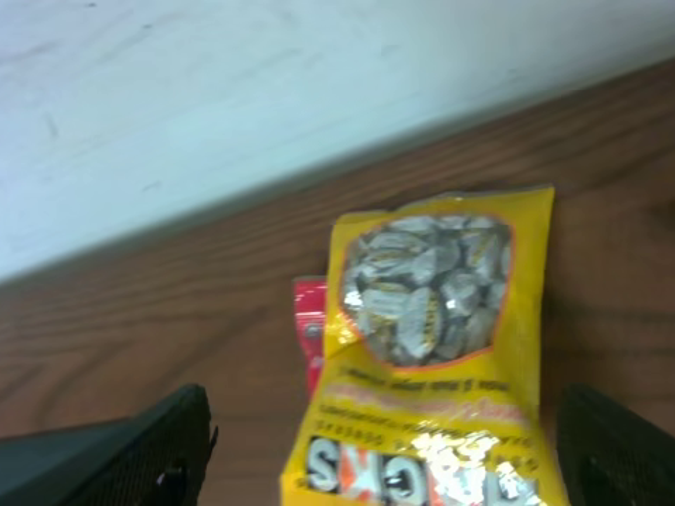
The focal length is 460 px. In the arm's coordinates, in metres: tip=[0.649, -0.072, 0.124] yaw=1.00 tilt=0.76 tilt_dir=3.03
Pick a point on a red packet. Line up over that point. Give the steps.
Red packet: at (311, 286)
Going straight down, the gripper lands at: (461, 394)
Error right in the picture ≈ -0.084 m
Error up in the picture ≈ 0.049 m
Picture right, in the arm's axes = (cos(yaw), sin(yaw)) = (cos(1.00), sin(1.00)) = (0.540, 0.841)
Picture up, in the arm's axes = (-sin(yaw), cos(yaw)) = (-0.841, 0.540)
Move = error right · picture right + error up · picture up = -0.084 · (0.540, 0.841) + 0.049 · (-0.841, 0.540) = (-0.087, -0.044) m
New position = tip + move = (0.649, -0.072) + (-0.087, -0.044) = (0.562, -0.116) m
Length of the move = √((-0.087)² + (-0.044)²) = 0.097 m
Lined up to begin with (within 0.02 m)? 0.097 ≥ 0.02, so no
